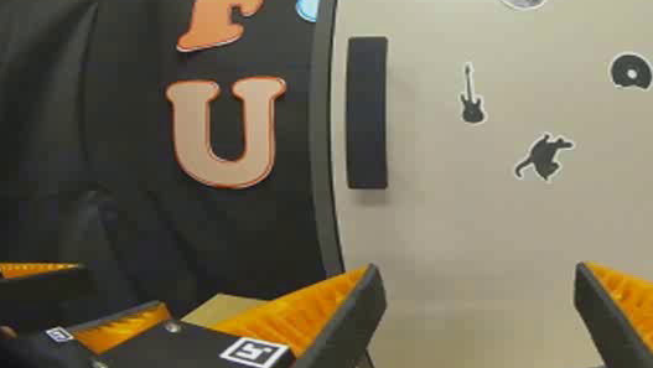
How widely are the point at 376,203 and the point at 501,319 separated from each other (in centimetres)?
17.6

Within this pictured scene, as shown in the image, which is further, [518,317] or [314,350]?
[518,317]

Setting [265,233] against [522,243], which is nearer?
[522,243]

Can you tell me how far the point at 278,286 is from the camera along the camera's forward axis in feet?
3.350

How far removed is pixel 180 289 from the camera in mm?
1140

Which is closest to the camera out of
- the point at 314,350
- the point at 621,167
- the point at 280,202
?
the point at 314,350

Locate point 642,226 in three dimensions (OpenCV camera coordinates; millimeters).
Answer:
(285, 59, 280)

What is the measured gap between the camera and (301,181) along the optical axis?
914mm

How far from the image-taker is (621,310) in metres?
0.085

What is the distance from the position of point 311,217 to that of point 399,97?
0.630 m

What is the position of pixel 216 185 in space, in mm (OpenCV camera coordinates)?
(-292, 13, 1010)

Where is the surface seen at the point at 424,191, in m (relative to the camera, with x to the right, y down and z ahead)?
(0.084, 0.008, 0.334)

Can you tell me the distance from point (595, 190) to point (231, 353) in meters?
0.333

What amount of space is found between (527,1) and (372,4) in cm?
14.9

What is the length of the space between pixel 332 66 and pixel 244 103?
2.014ft

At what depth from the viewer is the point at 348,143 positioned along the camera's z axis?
0.330 m

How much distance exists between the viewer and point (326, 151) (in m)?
0.350

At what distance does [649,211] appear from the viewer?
27.5 cm

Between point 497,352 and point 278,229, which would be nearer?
point 497,352

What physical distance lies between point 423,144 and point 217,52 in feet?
2.513

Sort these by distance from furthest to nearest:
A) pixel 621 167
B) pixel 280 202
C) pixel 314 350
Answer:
1. pixel 280 202
2. pixel 621 167
3. pixel 314 350

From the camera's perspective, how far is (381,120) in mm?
319

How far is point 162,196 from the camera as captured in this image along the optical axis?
1.100m
